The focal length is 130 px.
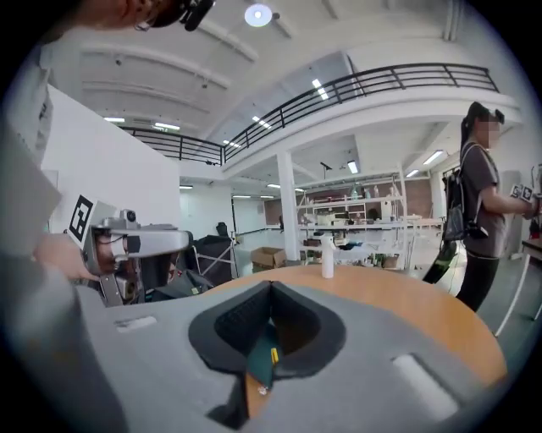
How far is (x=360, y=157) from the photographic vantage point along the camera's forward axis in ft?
8.671

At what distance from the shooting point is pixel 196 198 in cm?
377.8

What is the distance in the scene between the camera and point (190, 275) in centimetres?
64.9

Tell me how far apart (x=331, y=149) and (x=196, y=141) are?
12.282 ft

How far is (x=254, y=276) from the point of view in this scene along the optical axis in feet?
2.157

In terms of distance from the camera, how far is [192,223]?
3657 millimetres

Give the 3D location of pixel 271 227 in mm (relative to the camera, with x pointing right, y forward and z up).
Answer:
(-45, 5311, -505)

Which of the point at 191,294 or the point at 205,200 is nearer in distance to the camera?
the point at 191,294

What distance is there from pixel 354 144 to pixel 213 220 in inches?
184.09

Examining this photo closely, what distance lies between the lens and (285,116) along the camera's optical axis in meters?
2.325

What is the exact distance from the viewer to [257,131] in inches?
114.93

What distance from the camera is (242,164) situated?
3.040 meters

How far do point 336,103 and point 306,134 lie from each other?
89.3 cm

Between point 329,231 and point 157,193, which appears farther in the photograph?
point 329,231

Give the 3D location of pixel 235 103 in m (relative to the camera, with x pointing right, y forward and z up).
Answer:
(-1.119, 3.012, 3.363)

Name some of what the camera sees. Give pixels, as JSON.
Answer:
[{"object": "knife", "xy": [268, 356]}]

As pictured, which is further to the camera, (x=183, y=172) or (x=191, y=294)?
(x=183, y=172)

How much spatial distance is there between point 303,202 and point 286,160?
92.8 cm
